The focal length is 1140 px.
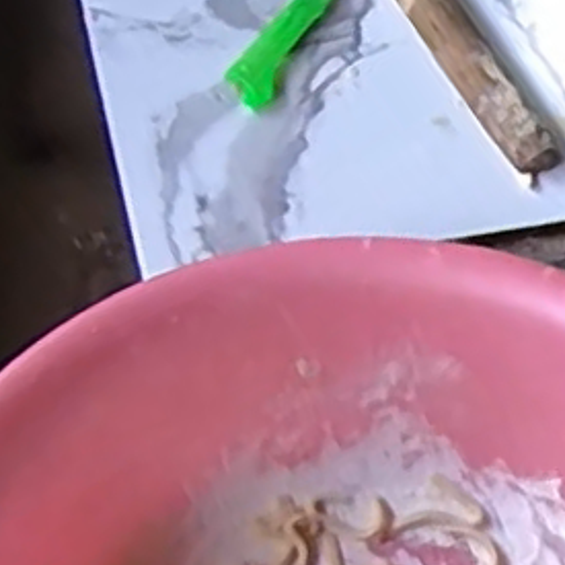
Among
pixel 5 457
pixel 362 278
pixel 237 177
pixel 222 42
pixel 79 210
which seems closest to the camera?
pixel 5 457

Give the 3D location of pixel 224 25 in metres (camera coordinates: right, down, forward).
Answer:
(-0.042, -0.187, 0.827)

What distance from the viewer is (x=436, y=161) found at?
751 mm

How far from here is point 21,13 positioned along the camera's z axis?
1.663 metres

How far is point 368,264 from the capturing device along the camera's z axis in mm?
552

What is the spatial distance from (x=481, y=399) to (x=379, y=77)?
0.312 meters

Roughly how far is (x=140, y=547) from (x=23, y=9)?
4.113 ft

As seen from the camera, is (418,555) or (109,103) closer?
(418,555)

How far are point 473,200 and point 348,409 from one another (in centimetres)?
20.4

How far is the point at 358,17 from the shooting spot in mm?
840

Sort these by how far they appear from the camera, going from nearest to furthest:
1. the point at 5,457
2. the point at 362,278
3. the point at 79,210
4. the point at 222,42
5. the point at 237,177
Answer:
the point at 5,457
the point at 362,278
the point at 237,177
the point at 222,42
the point at 79,210

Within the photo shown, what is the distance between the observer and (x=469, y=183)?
2.419ft

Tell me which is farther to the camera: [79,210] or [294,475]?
[79,210]

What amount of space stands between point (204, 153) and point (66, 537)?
0.299 metres

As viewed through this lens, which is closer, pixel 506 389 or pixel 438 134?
pixel 506 389

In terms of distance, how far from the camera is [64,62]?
5.681ft

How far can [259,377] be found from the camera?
1.853 feet

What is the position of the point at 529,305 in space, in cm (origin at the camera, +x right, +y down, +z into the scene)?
(11.7, 1.1, 54.1)

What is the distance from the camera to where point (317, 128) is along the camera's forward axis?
30.21 inches

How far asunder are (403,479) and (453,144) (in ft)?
0.858

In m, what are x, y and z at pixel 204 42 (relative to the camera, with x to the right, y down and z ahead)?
(-0.056, -0.173, 0.817)

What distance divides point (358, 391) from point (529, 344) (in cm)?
9.0

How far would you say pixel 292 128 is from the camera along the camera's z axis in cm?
76.4
